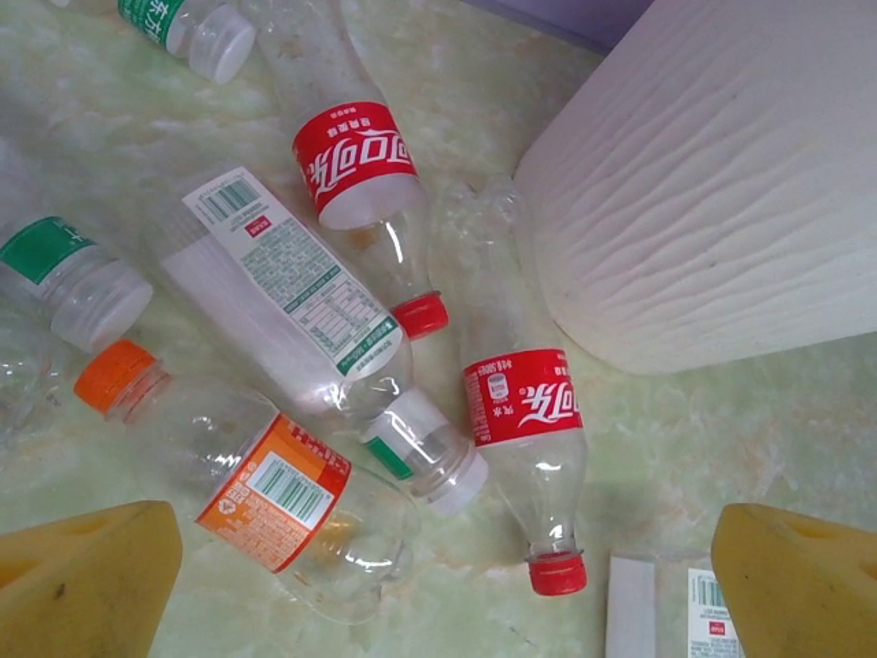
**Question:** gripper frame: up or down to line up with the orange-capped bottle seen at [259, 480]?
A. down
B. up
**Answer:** A. down

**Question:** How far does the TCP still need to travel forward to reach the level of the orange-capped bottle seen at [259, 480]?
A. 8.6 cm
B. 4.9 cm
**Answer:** A. 8.6 cm

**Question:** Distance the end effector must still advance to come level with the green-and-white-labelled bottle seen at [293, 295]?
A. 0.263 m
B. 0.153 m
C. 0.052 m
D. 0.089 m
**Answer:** B. 0.153 m

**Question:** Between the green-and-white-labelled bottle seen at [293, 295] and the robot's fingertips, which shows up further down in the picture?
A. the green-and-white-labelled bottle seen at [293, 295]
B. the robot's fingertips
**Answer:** B. the robot's fingertips

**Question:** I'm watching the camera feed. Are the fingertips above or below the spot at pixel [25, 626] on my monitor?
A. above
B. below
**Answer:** A. above

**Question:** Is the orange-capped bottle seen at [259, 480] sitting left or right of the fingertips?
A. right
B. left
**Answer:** B. left

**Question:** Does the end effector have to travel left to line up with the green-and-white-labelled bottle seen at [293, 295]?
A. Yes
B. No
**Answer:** A. Yes

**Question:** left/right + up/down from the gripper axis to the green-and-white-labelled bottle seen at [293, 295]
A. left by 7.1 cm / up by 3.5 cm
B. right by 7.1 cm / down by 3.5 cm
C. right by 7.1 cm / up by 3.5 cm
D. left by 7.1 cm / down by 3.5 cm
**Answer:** D. left by 7.1 cm / down by 3.5 cm

